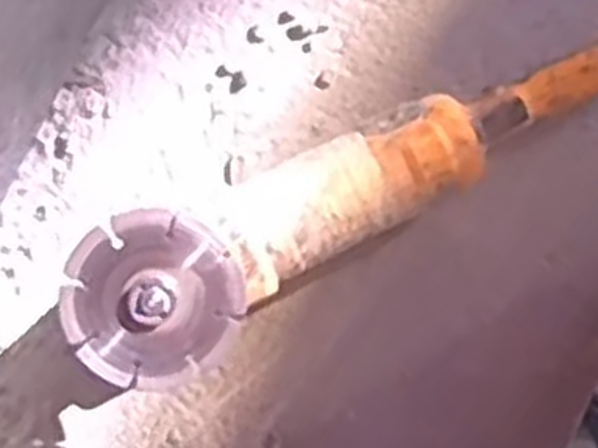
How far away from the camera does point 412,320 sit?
0.730 metres

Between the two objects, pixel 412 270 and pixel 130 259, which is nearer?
pixel 130 259

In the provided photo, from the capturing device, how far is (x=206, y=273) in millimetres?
639

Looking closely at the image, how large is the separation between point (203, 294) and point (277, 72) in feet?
0.585

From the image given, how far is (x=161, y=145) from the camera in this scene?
74.1 centimetres

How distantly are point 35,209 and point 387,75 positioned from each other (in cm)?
25.1

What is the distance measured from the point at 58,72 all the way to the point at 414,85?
0.780 ft

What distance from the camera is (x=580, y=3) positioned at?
0.737m

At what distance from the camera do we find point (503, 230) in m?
0.722

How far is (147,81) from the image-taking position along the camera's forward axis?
29.43 inches

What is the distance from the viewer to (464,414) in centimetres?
72.6

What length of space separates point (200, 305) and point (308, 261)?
73 millimetres

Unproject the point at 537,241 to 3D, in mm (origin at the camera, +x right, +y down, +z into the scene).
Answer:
(156, 11, 721)

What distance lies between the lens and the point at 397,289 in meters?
0.731

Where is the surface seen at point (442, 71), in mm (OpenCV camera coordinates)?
(96, -103, 735)

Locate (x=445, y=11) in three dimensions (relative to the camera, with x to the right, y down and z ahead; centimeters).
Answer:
(9.9, -14.4, 74.0)

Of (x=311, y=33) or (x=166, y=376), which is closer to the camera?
(x=166, y=376)

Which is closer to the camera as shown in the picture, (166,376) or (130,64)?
(166,376)

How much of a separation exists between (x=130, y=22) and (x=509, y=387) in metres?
0.352

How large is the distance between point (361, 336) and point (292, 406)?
0.207ft

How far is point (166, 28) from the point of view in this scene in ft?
2.456
